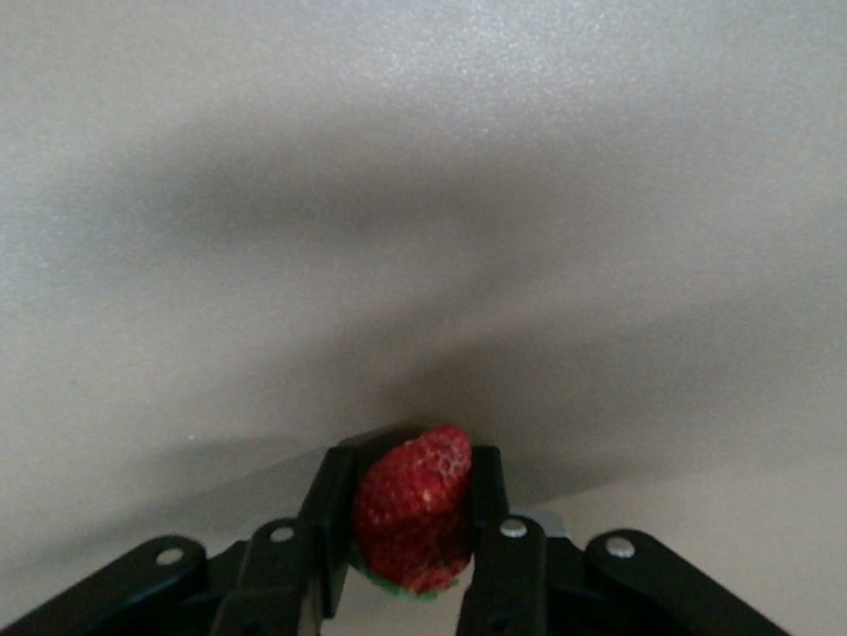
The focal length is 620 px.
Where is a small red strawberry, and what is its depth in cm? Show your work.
Location: (412, 509)
Edge pixels: (412, 441), (412, 592)
Span in the image = 592 - 441 = 151 px
Actual span ≈ 3.2 cm
Depth = focal length × actual span / span in the image = 620 × 3.2 / 151 = 13.1 cm
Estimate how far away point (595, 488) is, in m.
0.157
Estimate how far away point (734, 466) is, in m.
0.155
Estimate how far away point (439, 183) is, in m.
0.138
